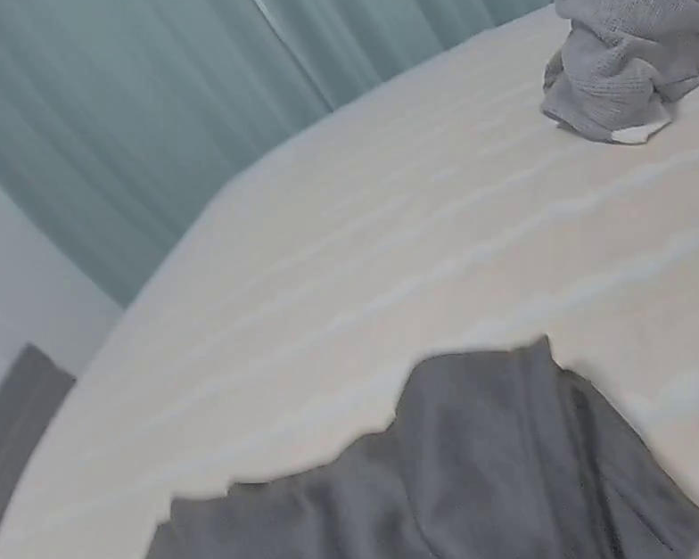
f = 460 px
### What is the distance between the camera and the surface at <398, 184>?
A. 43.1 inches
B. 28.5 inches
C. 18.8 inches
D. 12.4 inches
C

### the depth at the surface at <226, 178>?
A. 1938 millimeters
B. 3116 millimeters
A

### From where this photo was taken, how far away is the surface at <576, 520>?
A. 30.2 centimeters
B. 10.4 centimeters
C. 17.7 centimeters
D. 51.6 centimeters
B

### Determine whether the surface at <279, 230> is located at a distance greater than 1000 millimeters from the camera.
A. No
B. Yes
A

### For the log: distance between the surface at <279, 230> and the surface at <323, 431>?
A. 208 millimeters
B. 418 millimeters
B

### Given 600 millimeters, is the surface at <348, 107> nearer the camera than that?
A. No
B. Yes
A

